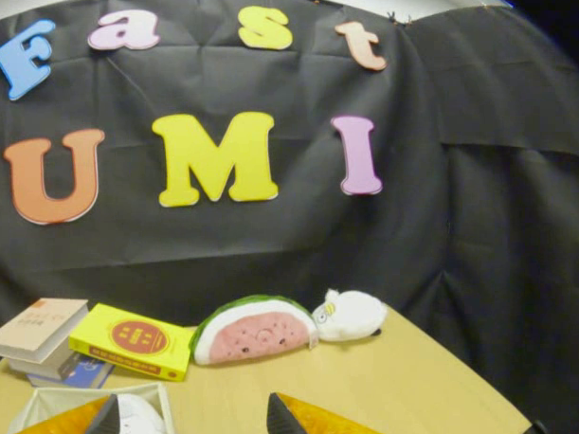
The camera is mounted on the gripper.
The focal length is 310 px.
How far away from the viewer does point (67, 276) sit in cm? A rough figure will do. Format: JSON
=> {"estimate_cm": 70}
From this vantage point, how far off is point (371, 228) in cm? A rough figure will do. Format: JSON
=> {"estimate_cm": 105}
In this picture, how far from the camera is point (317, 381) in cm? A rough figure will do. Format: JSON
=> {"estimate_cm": 55}
